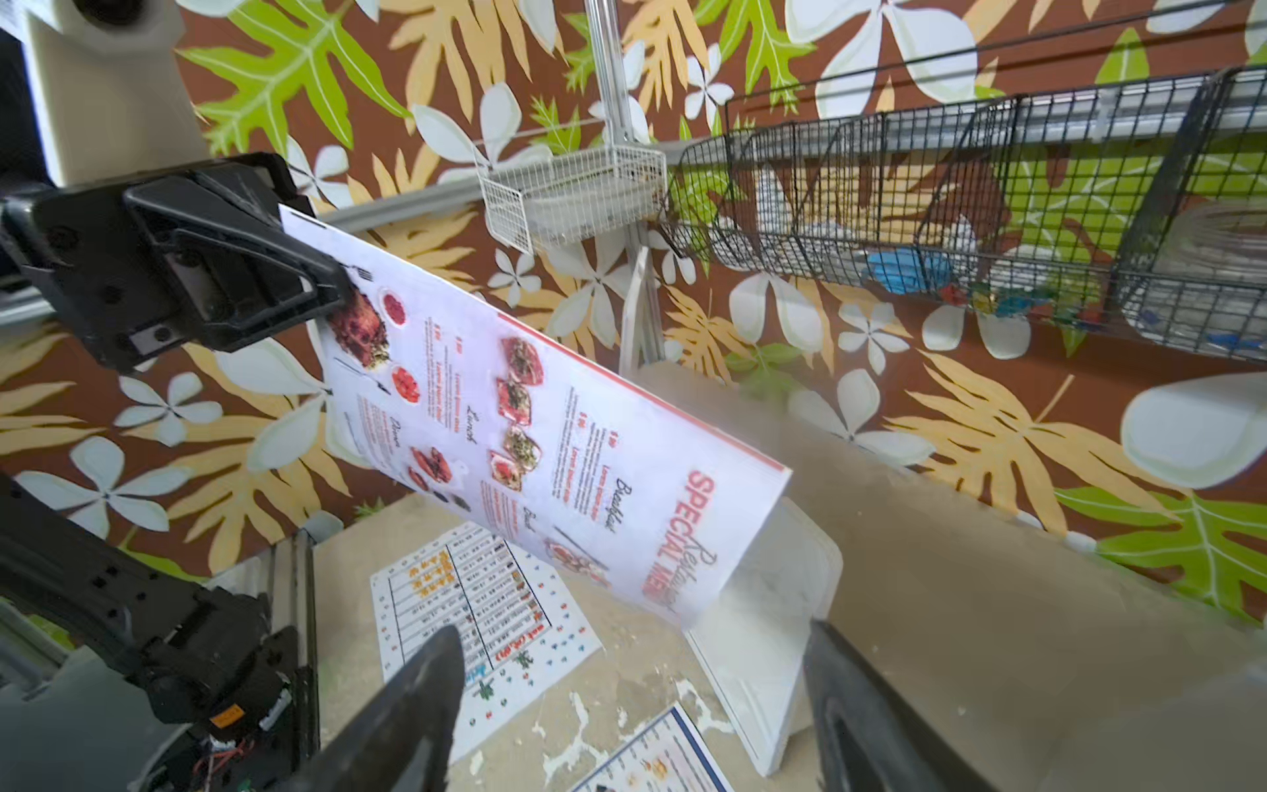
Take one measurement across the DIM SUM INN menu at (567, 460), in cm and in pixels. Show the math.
Physical size ≈ 20.2 cm
Edge pixels: (319, 324), (741, 556)
Size in the image = √((741 - 319)² + (556 - 324)²) = 482 px
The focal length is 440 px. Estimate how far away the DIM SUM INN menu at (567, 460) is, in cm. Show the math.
Depth = focal length × physical size / size in the image = 440 × 20.2 / 482 = 18.4 cm
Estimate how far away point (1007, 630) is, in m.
0.414
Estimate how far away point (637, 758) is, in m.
0.386
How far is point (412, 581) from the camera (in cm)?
60.1
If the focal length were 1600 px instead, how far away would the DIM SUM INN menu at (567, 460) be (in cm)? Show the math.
Depth = focal length × physical size / size in the image = 1600 × 20.2 / 482 = 67.1 cm
